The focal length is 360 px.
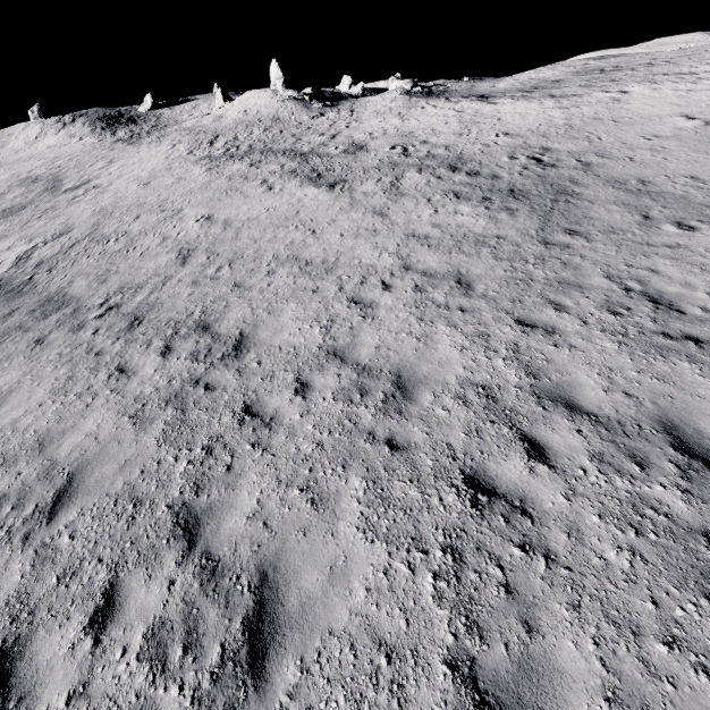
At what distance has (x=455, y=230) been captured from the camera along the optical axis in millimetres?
11844

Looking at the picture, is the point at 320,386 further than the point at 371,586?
Yes

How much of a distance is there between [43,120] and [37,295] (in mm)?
68558

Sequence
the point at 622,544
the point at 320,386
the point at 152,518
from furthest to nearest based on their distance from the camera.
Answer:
1. the point at 320,386
2. the point at 152,518
3. the point at 622,544

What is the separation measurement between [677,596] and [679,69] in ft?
114

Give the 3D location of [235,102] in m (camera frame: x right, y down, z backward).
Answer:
(-14.92, -31.50, -44.88)

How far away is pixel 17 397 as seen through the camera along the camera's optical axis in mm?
8268

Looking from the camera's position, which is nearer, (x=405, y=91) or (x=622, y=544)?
(x=622, y=544)

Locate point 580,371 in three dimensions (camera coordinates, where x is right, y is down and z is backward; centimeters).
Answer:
(392, 28, -633)

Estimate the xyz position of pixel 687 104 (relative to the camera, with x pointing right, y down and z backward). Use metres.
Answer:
(17.18, -12.92, -18.66)

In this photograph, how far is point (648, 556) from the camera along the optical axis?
3.93 metres

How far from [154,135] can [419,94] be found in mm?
31434

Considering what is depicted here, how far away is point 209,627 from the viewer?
13.1 ft

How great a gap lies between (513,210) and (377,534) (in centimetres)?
1182

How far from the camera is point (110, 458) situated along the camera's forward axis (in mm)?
6256

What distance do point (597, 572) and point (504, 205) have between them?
12009 millimetres

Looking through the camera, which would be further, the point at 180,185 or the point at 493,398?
the point at 180,185

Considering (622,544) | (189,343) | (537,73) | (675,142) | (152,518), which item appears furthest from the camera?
(537,73)

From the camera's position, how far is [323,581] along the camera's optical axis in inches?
165

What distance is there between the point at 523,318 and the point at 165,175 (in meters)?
28.5

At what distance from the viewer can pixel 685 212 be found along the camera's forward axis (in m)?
10.5

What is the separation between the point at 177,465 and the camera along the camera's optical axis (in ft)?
19.4

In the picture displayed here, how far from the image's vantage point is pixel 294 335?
862 centimetres
